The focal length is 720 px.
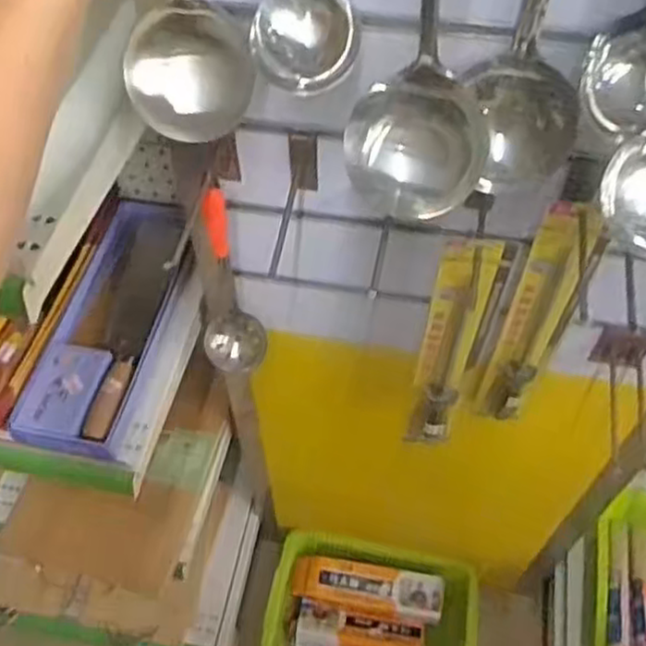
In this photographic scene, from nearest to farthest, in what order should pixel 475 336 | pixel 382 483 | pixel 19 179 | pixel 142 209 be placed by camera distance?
1. pixel 19 179
2. pixel 475 336
3. pixel 142 209
4. pixel 382 483

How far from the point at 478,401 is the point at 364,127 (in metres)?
0.437

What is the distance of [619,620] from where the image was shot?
1161 mm

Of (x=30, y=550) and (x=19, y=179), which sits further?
(x=30, y=550)

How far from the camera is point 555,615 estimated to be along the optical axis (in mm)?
1314

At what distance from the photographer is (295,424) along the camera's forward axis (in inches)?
57.57

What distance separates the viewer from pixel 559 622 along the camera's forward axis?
4.266 ft

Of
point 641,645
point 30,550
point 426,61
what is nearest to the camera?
point 426,61

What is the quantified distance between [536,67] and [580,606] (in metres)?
1.056

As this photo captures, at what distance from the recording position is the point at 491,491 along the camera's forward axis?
1374mm

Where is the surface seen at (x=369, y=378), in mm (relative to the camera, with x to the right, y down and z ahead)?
(91, 110, 1432)

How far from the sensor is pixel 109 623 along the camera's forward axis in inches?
49.16

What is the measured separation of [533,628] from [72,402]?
0.998 metres

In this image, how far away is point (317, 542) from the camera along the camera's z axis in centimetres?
139.6

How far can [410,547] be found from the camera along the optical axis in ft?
4.723

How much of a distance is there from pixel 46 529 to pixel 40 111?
835 millimetres

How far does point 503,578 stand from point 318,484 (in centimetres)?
39.4

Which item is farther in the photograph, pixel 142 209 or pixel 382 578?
pixel 382 578

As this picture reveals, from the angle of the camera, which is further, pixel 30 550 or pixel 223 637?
pixel 223 637

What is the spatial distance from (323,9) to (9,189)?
0.239 metres

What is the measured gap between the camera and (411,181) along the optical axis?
0.483m

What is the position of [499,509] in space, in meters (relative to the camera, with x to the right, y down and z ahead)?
(0.331, 0.352, 1.373)

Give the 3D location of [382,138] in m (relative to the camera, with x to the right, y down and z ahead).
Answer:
(0.039, -0.124, 0.488)
